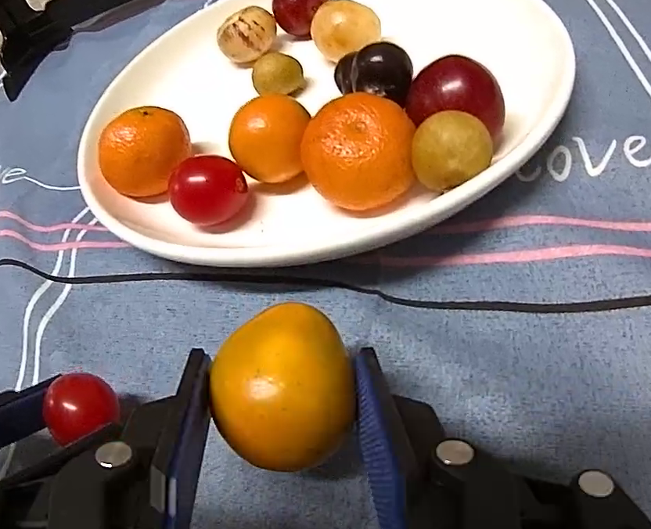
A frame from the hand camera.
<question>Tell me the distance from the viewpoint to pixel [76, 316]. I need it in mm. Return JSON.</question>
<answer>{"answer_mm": 199}</answer>
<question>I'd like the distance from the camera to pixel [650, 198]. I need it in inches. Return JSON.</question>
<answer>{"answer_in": 6.0}</answer>
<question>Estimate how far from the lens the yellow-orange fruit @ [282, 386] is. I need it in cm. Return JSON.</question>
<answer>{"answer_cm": 10.1}</answer>
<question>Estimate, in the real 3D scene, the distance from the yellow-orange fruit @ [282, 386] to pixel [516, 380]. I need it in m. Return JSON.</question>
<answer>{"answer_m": 0.073}</answer>
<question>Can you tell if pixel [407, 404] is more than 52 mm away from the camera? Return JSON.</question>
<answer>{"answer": true}</answer>
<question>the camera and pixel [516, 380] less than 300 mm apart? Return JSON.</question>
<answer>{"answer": true}</answer>
